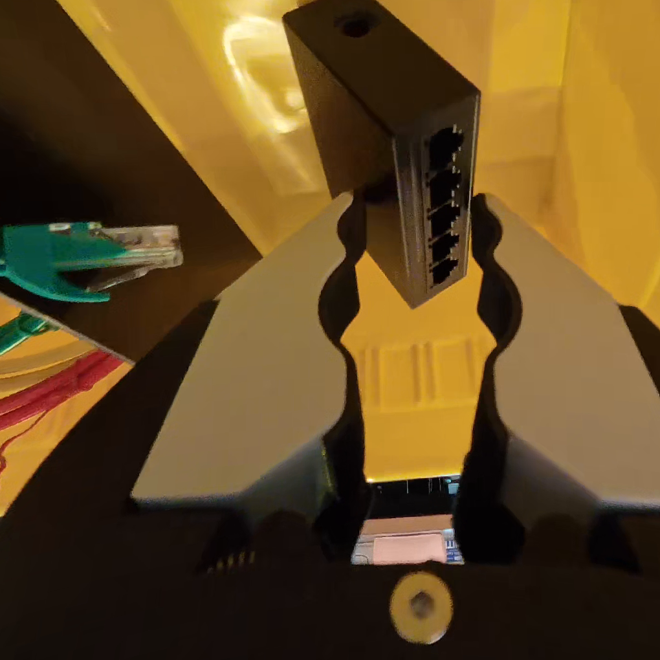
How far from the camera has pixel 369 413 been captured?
22.1 cm

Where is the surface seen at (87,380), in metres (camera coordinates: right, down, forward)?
(-0.098, 0.017, 0.245)

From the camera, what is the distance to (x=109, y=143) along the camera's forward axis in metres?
0.147

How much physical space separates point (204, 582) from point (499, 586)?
0.029 m

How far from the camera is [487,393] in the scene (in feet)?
0.252

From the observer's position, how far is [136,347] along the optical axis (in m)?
0.156

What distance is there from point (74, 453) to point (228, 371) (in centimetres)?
2.1

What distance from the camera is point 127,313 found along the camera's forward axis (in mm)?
151

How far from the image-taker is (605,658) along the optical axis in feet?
0.158

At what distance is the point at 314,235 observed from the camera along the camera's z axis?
0.366ft

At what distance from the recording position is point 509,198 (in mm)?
203

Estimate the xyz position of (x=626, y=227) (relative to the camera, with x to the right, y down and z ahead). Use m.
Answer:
(0.079, -0.028, 0.125)

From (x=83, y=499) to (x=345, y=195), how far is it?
0.081 m

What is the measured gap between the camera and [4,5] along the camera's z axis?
116mm

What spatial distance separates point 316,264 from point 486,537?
7.9cm

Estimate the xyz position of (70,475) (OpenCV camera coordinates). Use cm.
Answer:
(-3.1, 1.7, 7.5)
